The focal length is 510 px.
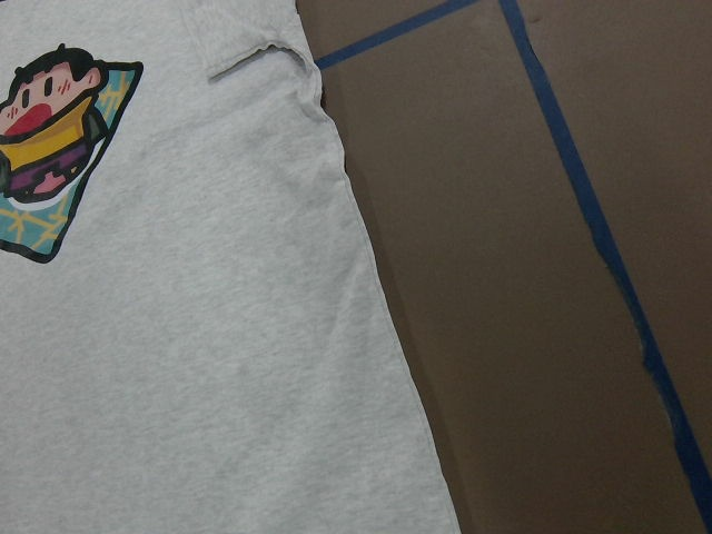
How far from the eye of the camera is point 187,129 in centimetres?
39.8

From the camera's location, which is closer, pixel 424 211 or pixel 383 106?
pixel 424 211

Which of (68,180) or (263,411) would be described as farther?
(68,180)

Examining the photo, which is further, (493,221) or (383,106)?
(383,106)

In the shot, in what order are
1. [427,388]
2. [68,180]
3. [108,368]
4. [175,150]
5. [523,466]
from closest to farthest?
[523,466], [427,388], [108,368], [175,150], [68,180]

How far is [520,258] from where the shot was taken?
0.962ft

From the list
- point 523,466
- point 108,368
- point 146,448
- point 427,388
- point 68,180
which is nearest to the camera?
point 523,466

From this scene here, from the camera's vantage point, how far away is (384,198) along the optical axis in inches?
13.02

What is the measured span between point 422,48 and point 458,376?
0.22 metres

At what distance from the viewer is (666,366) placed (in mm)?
257

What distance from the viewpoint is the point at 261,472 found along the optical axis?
1.020 feet

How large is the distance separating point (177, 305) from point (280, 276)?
82 mm

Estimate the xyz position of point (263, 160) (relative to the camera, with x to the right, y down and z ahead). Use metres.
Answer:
(-0.067, -0.075, 0.367)

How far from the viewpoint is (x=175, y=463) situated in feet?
1.09

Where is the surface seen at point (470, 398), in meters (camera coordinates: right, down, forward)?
(0.062, 0.074, 0.283)

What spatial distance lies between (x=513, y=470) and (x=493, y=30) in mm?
268

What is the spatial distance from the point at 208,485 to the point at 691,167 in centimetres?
33.5

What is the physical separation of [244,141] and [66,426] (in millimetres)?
242

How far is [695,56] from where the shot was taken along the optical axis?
0.29 m

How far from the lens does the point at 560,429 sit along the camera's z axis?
0.27 metres

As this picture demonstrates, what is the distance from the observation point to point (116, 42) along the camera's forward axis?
453 mm

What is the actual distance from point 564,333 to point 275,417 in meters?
0.18

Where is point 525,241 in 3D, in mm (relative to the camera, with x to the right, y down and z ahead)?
(96, -13, 295)
